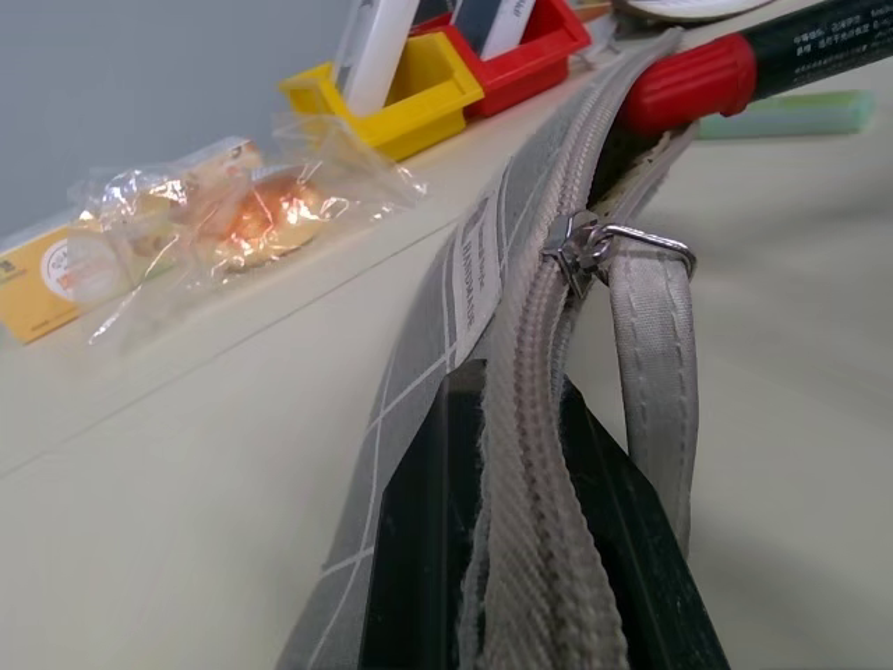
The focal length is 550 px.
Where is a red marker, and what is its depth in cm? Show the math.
Position in the image: (829, 38)
Edge pixels: (745, 29), (770, 95)
Size in the image = √((770 - 745)² + (95 - 29)²) = 71 px
True size ≈ 1.7 cm
Distance from the camera = focal length · true size / size in the image = 550 · 1.7 / 71 = 13.2 cm
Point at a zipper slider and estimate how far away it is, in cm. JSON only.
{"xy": [578, 244], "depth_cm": 8.3}
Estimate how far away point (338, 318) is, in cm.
26.9
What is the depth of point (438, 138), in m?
0.456
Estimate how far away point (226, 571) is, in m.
0.157
